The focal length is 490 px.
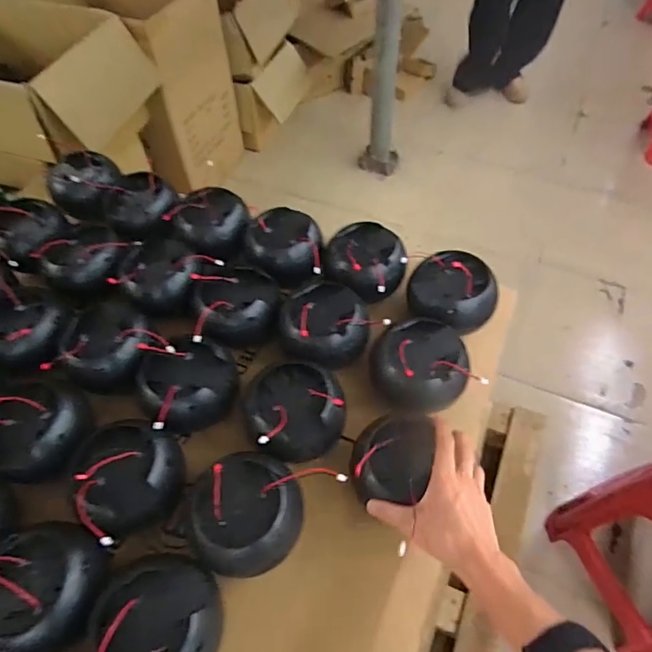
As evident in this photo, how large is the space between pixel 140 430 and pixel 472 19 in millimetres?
2167

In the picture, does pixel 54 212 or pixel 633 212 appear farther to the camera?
pixel 633 212

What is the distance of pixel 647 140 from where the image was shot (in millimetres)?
2002

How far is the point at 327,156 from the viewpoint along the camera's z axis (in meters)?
2.005

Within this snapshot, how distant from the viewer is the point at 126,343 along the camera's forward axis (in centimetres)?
66.6

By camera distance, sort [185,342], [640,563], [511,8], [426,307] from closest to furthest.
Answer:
1. [185,342]
2. [426,307]
3. [640,563]
4. [511,8]

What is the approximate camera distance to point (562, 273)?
1646mm

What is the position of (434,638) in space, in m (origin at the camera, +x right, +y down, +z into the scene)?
(0.226, 0.650, 1.010)

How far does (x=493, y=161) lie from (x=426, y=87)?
52.4 centimetres

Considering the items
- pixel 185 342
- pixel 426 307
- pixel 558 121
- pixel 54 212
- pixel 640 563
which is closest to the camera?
pixel 185 342

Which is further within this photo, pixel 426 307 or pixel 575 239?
pixel 575 239

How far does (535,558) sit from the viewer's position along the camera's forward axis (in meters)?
1.197

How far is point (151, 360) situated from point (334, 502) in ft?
0.958

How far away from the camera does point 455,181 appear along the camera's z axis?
1.971 m

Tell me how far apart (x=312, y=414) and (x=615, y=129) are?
226.5cm

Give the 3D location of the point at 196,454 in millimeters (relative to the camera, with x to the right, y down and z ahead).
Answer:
(-177, 175, 663)

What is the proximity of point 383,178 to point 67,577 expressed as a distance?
1.761m

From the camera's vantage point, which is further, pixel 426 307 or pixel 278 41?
pixel 278 41

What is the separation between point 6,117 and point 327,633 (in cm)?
167.6

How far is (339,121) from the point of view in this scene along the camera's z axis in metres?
2.049

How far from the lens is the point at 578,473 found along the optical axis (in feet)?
4.469

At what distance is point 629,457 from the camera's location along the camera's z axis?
1335 mm

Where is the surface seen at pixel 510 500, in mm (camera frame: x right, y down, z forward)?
(426, 402, 1123)
